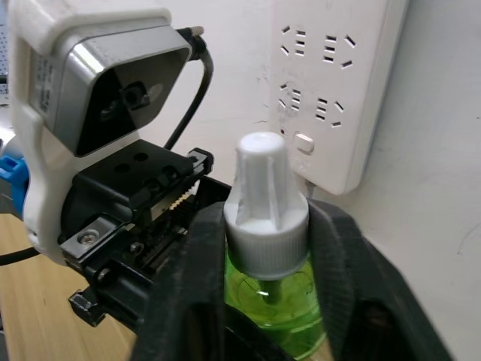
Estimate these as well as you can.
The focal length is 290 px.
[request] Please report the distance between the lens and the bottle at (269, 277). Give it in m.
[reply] 0.090 m
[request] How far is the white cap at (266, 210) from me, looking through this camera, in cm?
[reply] 8.4 cm
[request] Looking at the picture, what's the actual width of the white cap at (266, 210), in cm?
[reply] 2.5 cm
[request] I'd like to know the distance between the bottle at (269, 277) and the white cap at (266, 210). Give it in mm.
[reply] 22 mm
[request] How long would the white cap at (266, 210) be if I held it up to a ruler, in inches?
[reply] 1.7 in
